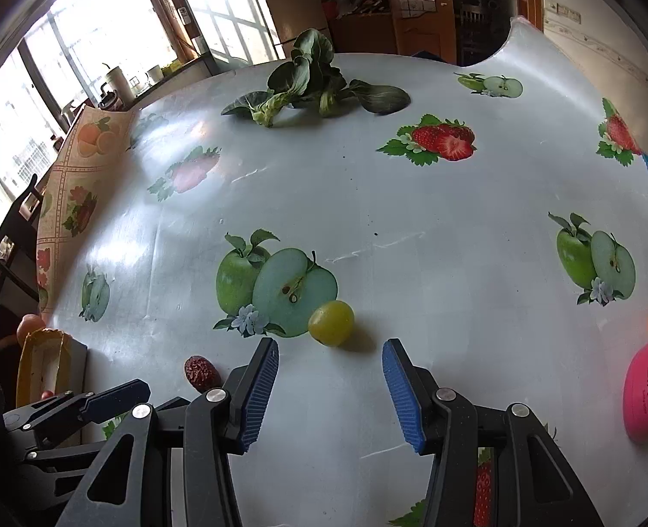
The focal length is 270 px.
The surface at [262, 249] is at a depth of 19 cm.
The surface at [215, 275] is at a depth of 19 cm.
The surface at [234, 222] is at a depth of 21 cm.
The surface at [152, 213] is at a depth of 24 cm.
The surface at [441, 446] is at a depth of 6 cm.
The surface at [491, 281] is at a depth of 14 cm.
